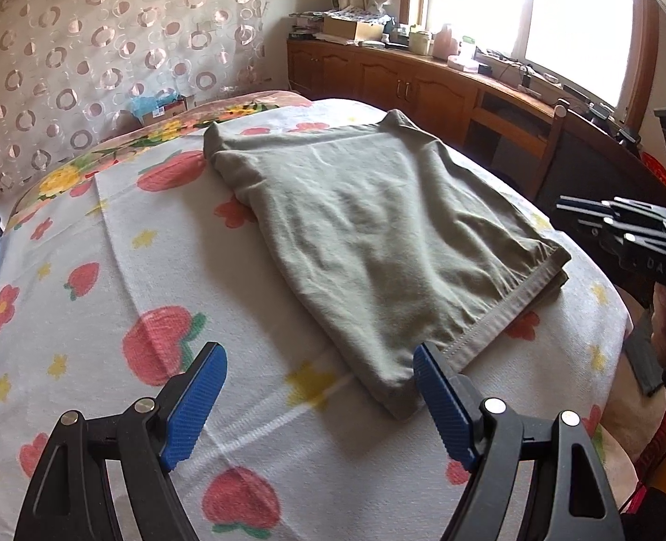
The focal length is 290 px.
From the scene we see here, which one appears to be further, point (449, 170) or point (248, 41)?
point (248, 41)

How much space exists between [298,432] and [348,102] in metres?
0.420

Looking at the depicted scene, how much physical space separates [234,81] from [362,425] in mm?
2049

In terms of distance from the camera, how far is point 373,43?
4.034ft

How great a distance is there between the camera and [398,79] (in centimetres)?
118.7

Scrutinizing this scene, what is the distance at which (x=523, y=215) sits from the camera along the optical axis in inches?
8.09

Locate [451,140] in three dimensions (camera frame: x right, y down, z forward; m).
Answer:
(0.546, -0.596, 1.165)

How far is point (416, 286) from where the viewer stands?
15.6 cm

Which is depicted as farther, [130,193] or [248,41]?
[248,41]

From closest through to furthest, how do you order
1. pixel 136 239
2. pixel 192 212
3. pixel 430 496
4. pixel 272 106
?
pixel 430 496, pixel 136 239, pixel 192 212, pixel 272 106

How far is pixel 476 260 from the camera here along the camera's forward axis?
17.3cm

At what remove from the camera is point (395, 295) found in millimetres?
155

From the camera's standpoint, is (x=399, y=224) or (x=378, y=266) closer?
(x=378, y=266)

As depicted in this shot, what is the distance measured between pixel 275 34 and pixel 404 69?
40.83 inches

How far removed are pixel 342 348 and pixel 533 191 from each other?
870 mm

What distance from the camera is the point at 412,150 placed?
0.857ft

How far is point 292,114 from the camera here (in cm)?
33.4

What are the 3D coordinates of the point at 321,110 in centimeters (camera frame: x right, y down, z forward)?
(-1.3, -21.4, 34.8)

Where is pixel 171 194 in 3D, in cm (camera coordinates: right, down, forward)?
(-13.6, -6.6, 21.4)

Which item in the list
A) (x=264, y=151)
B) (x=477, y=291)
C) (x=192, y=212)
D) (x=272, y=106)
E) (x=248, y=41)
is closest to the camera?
(x=477, y=291)

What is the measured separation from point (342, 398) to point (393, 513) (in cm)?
6.0

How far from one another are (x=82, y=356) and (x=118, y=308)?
3.9cm

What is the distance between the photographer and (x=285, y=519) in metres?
0.086
